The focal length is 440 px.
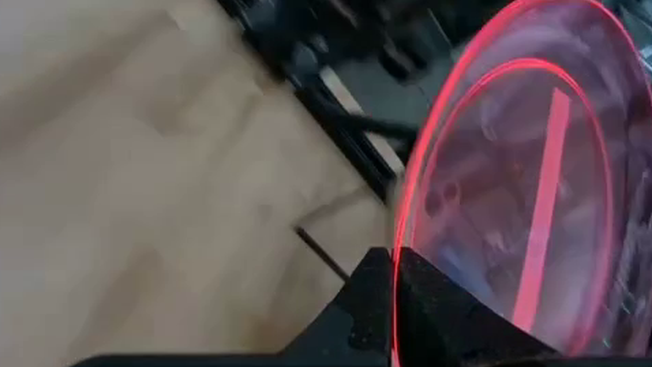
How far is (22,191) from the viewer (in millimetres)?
298

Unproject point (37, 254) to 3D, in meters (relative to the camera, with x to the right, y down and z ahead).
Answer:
(-0.182, 0.045, 0.288)

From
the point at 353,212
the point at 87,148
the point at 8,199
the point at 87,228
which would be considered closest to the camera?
the point at 8,199

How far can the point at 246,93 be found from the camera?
0.552 meters

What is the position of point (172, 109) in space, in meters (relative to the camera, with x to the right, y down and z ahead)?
(-0.148, -0.071, 0.440)

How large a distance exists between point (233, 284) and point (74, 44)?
24.4cm

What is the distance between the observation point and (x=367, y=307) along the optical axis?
71 millimetres

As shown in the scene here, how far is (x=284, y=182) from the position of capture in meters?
0.535

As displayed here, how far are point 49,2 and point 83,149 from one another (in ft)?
0.449

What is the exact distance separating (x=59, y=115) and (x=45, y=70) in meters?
0.038

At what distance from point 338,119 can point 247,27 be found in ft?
0.606

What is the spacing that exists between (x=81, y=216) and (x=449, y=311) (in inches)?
12.48

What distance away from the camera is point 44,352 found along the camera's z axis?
0.267 metres

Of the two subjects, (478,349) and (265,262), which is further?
(265,262)

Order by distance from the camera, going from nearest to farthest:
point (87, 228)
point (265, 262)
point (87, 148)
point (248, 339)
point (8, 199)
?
point (8, 199) → point (87, 228) → point (87, 148) → point (248, 339) → point (265, 262)

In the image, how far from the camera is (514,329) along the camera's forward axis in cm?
6.3

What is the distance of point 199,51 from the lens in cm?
51.3

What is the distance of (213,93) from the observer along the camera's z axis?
0.501 meters

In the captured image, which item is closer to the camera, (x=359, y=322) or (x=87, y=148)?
(x=359, y=322)

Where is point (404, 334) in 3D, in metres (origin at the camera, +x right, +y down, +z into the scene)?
(0.015, 0.029, 0.083)

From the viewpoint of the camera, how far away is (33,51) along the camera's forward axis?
13.74 inches

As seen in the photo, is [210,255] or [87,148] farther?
[210,255]

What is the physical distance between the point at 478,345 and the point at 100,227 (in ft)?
1.077
